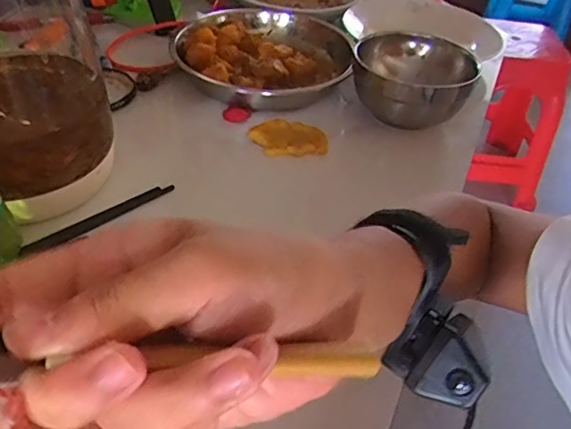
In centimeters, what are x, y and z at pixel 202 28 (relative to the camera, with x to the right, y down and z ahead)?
(-9.7, -21.7, 62.1)

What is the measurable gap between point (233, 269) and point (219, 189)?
1.325 feet

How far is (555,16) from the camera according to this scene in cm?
163.0

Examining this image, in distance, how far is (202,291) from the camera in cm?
15.0

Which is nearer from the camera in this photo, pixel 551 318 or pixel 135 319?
pixel 135 319

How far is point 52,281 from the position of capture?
166 mm

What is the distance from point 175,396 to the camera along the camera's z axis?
0.432 ft

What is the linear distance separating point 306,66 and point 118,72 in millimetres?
216

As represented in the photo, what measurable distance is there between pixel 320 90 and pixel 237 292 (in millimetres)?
423

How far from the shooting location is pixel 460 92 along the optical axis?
0.515 m

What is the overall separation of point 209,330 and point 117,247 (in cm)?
4.3

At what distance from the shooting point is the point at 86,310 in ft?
0.469

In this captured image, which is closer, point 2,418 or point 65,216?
point 2,418

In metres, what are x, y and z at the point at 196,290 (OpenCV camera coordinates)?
(-0.025, 0.021, 0.150)

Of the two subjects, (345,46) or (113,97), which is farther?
(345,46)

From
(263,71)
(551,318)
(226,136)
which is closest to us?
(551,318)

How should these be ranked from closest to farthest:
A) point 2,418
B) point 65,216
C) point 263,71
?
point 2,418 → point 65,216 → point 263,71

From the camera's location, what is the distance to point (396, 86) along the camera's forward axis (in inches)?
19.88

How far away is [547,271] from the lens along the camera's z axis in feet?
0.922

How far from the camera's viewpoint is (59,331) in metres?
0.141

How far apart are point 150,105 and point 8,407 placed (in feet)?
1.524

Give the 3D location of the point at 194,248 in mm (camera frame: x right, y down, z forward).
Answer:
(-26, 10, 155)

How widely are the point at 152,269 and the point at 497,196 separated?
1643 mm
